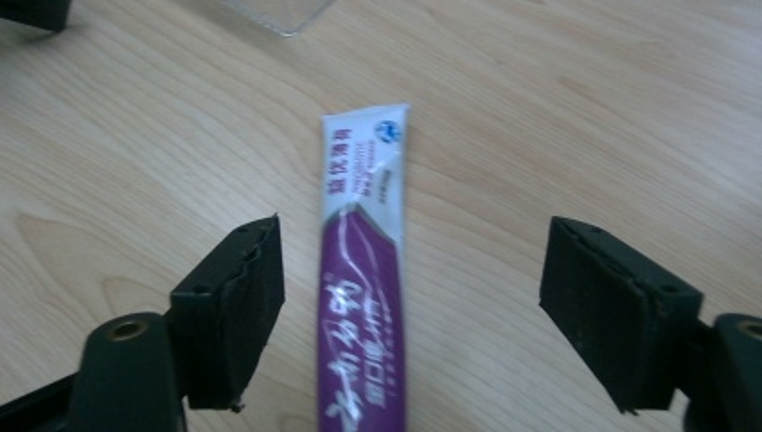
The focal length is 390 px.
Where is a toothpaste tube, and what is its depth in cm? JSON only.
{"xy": [360, 342], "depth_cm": 14.2}
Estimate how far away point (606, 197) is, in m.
0.193
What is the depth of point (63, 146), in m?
0.197
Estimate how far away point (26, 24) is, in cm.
21.3
